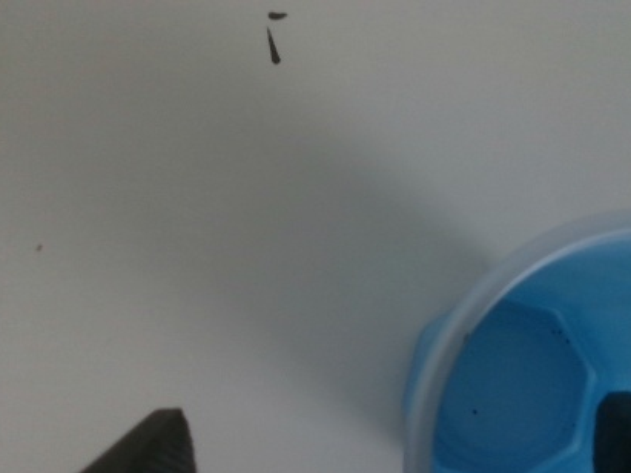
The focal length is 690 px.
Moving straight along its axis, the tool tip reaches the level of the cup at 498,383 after 6 centimetres.
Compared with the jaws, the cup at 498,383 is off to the right.
